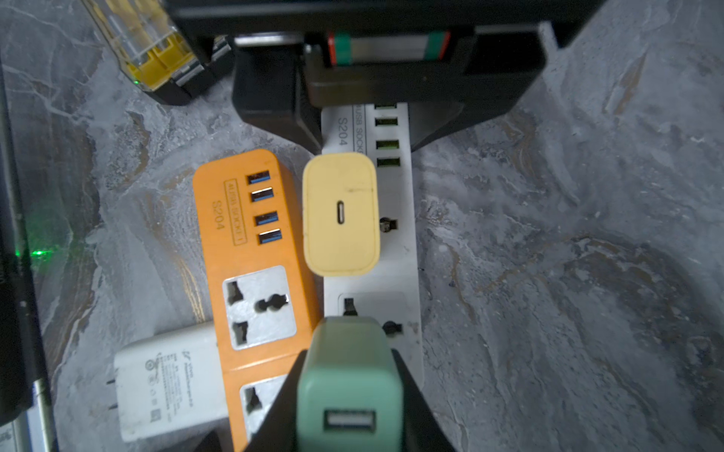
(1) If a gripper meant to grasp the rightmost of the green plug at <348, 388> or the white charger in the image slipped onto the other one, which did it end up grasping?
A. the green plug
B. the white charger
Solution: B. the white charger
(2) Which way does the orange strip travel if it's shoved inward, toward the photo's middle, left or right?
A. left
B. right
Solution: B. right
(3) Switching sharp focus from the green plug at <348, 388> to the orange strip, should the focus distance move nearer or farther?
A. farther
B. nearer
Solution: A. farther
(4) If someone at the camera is told to take the leftmost of the two, which do they pick, the yellow plug at <340, 215> or the white charger?
A. the yellow plug
B. the white charger
Solution: B. the white charger
